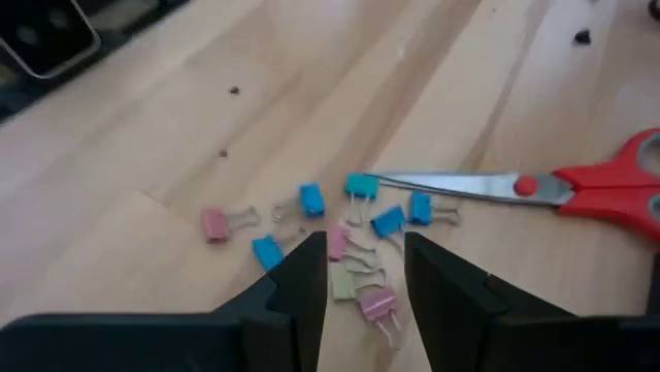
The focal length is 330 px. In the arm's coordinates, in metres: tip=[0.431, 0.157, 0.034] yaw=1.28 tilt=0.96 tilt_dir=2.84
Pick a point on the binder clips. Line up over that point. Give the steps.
Binder clips: pixel (340, 233)
Spot straight below the gripper: (354, 281)
Gap right in the image ≈ -0.005 m
Gap up in the image ≈ 0.021 m
Image right, in the arm's axes = (cos(yaw), sin(yaw)) = (cos(1.28), sin(1.28)) = (0.287, 0.958)
Image up, in the arm's axes = (-sin(yaw), cos(yaw)) = (-0.958, 0.287)
Move = gap right * image right + gap up * image up = -0.005 * (0.287, 0.958) + 0.021 * (-0.958, 0.287) = (-0.022, 0.001) m
Target = tip + move = (0.431, 0.157) + (-0.022, 0.001) = (0.409, 0.158) m
Distance to move = sqrt((-0.022)^2 + 0.001^2) = 0.022 m
Lined up before moving (within 0.02 m)? 0.022 >= 0.02, so no
